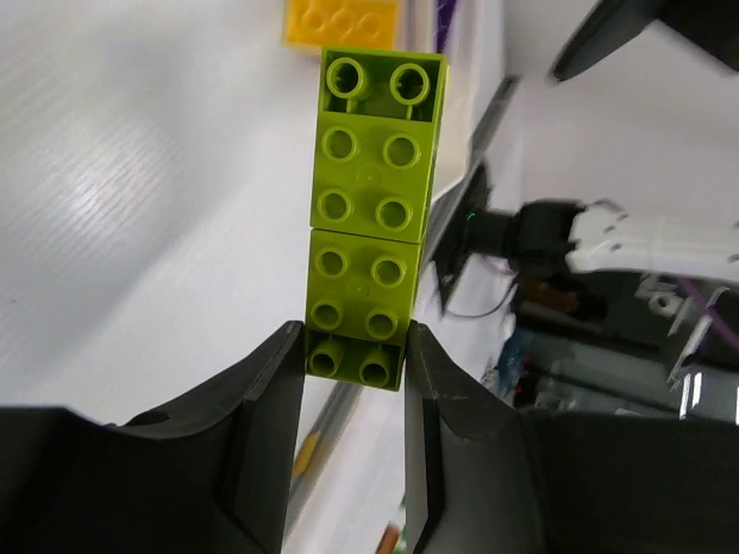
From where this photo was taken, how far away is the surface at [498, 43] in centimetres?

64.8 cm

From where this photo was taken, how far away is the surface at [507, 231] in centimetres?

57.9 cm

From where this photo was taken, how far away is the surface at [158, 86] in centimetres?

20.7 cm

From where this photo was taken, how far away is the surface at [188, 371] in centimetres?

25.7 cm

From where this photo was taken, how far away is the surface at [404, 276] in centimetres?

13.2 cm

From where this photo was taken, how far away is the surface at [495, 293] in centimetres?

91.0 cm

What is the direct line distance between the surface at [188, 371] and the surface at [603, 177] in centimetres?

77.6 cm

